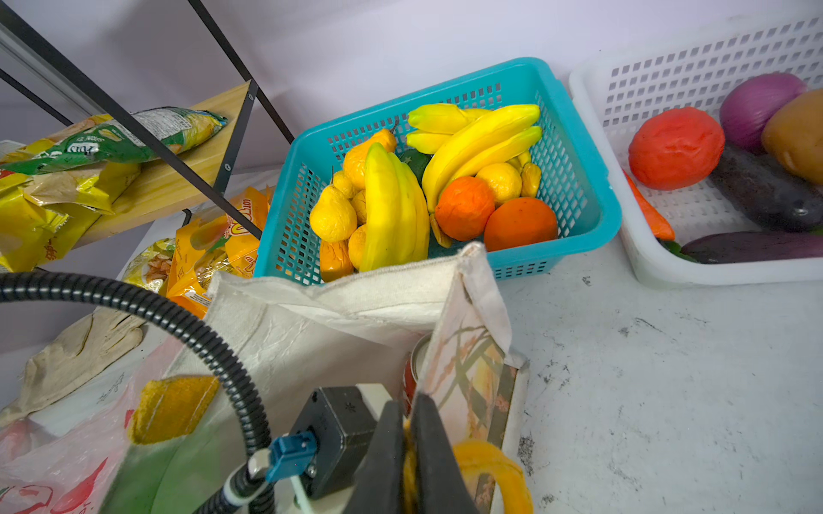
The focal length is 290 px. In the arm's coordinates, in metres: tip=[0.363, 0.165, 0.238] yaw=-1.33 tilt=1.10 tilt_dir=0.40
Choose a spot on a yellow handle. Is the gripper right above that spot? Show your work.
Yellow handle: at (490, 463)
Spot straight below the gripper: (478, 446)
Error right in the picture ≈ 0.025 m
Error up in the picture ≈ -0.012 m
Picture right, in the arm's axes = (cos(yaw), sin(yaw)) = (cos(-1.33), sin(-1.33)) = (0.238, -0.971)
Picture up, in the arm's axes = (-sin(yaw), cos(yaw)) = (0.971, 0.238)
Move = error right * picture right + error up * picture up = 0.025 * (0.238, -0.971) + (-0.012) * (0.971, 0.238) = (-0.006, -0.027) m
Target = tip + move = (0.363, 0.165) + (-0.006, -0.027) = (0.357, 0.138) m
Length of the move = sqrt((-0.006)^2 + (-0.027)^2) = 0.028 m
Lined up (within 0.02 m)? 0.028 >= 0.02, so no
